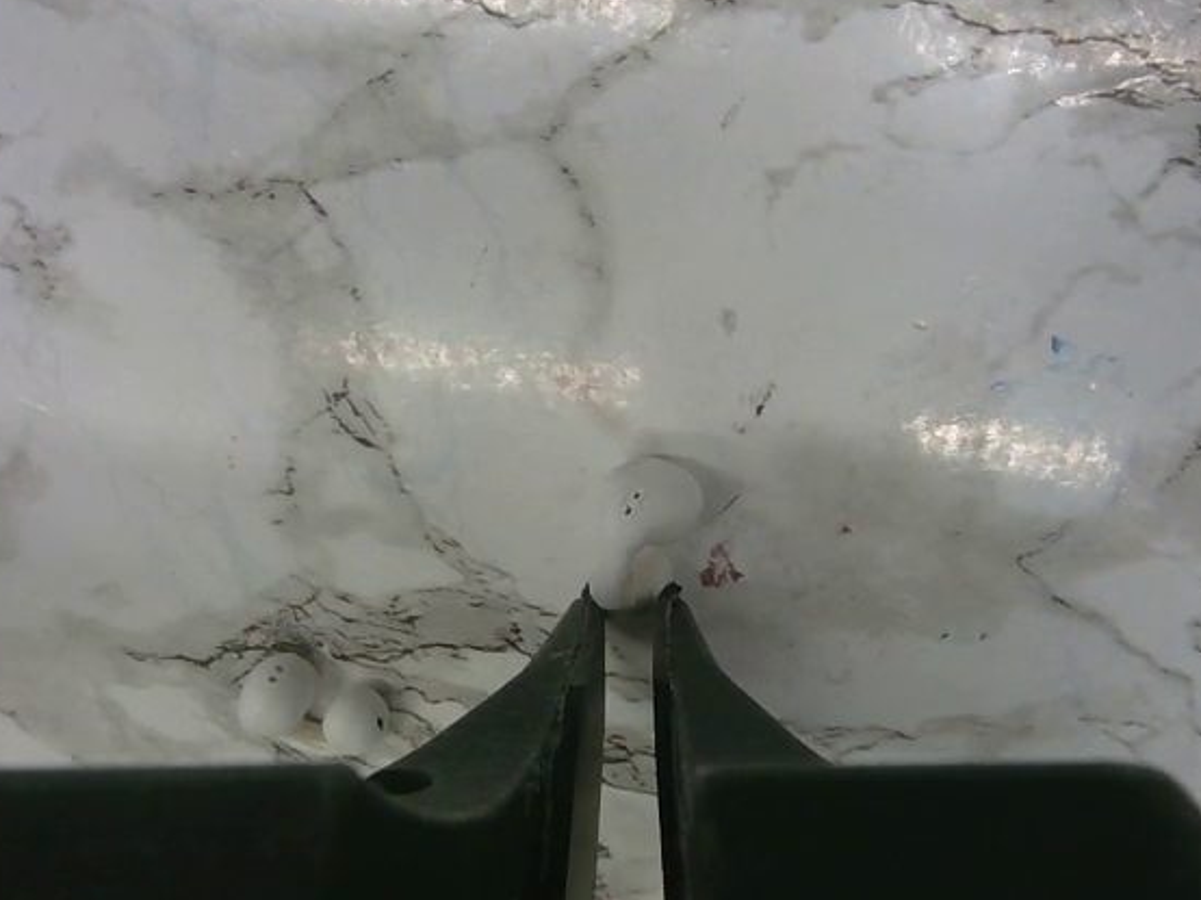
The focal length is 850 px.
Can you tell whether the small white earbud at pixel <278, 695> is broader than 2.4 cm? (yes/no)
no
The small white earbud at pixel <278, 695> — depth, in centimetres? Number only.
16
